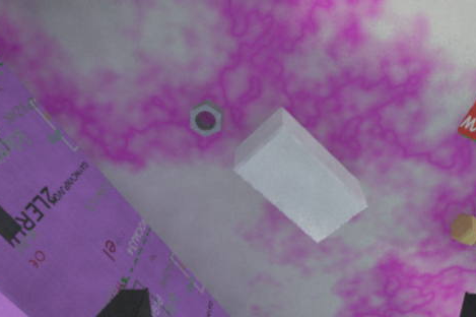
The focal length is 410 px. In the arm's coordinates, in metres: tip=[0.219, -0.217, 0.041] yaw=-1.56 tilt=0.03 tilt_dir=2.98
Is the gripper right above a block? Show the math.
Block: pixel (298, 176)
Going straight down, the gripper lands at: (294, 192)
Offset right in the picture ~ 0.001 m
Offset up in the picture ~ 0.007 m
Picture right, in the arm's axes = (cos(yaw), sin(yaw)) = (cos(-1.56), sin(-1.56)) = (0.011, -1.000)
Picture up, in the arm's axes = (-sin(yaw), cos(yaw)) = (1.000, 0.011)
Move = offset right * picture right + offset up * picture up = 0.001 * (0.011, -1.000) + 0.007 * (1.000, 0.011) = (0.007, -0.001) m
New position = tip + move = (0.219, -0.217) + (0.007, -0.001) = (0.226, -0.218) m
Distance to move = sqrt(0.007**2 + (-0.001)**2) = 0.007 m
Lined up (within 0.02 m)? 0.007 < 0.02, so yes
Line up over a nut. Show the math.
Nut: pixel (202, 126)
Going straight down, the gripper lands at: (294, 192)
Offset right in the picture ~ -0.040 m
Offset up in the picture ~ 0.019 m
Picture right, in the arm's axes = (cos(yaw), sin(yaw)) = (cos(-1.56), sin(-1.56)) = (0.011, -1.000)
Picture up, in the arm's axes = (-sin(yaw), cos(yaw)) = (1.000, 0.011)
Move = offset right * picture right + offset up * picture up = -0.040 * (0.011, -1.000) + 0.019 * (1.000, 0.011) = (0.019, 0.040) m
New position = tip + move = (0.219, -0.217) + (0.019, 0.040) = (0.238, -0.177) m
Distance to move = sqrt(0.019**2 + 0.040**2) = 0.044 m
Lined up before the move (within 0.02 m)? 0.044 >= 0.02, so no
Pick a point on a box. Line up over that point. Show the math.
Box: pixel (50, 247)
Going straight down, the gripper lands at: (294, 192)
Offset right in the picture ~ -0.087 m
Offset up in the picture ~ -0.006 m
Picture right, in the arm's axes = (cos(yaw), sin(yaw)) = (cos(-1.56), sin(-1.56)) = (0.011, -1.000)
Picture up, in the arm's axes = (-sin(yaw), cos(yaw)) = (1.000, 0.011)
Move = offset right * picture right + offset up * picture up = -0.087 * (0.011, -1.000) + (-0.006) * (1.000, 0.011) = (-0.007, 0.087) m
New position = tip + move = (0.219, -0.217) + (-0.007, 0.087) = (0.212, -0.130) m
Distance to move = sqrt((-0.007)**2 + 0.087**2) = 0.087 m
Lined up before the move (within 0.02 m)? 0.087 >= 0.02, so no
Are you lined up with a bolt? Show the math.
Bolt: pixel (474, 234)
Going straight down, the gripper lands at: (294, 192)
Offset right in the picture ~ 0.082 m
Offset up in the picture ~ -0.028 m
Picture right, in the arm's axes = (cos(yaw), sin(yaw)) = (cos(-1.56), sin(-1.56)) = (0.011, -1.000)
Picture up, in the arm's axes = (-sin(yaw), cos(yaw)) = (1.000, 0.011)
Move = offset right * picture right + offset up * picture up = 0.082 * (0.011, -1.000) + (-0.028) * (1.000, 0.011) = (-0.027, -0.082) m
New position = tip + move = (0.219, -0.217) + (-0.027, -0.082) = (0.192, -0.299) m
Distance to move = sqrt((-0.027)**2 + (-0.082)**2) = 0.086 m
Lined up (within 0.02 m)? 0.086 >= 0.02, so no
